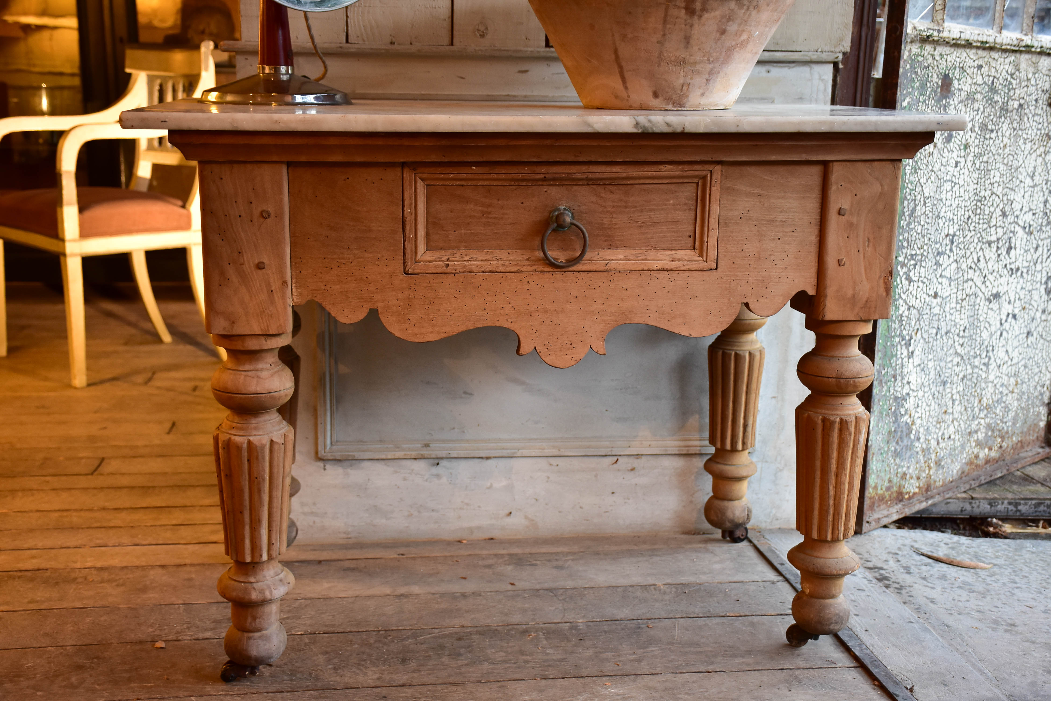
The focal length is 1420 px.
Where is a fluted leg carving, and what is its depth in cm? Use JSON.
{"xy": [252, 495], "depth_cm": 201.9}
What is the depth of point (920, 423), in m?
2.731
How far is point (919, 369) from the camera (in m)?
2.695
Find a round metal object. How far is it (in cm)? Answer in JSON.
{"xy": [275, 91], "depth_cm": 210.3}
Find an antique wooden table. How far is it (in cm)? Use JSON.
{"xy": [513, 270], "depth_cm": 199.2}
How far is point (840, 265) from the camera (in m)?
2.037
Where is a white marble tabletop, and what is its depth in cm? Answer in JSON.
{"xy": [537, 118], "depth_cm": 189.4}
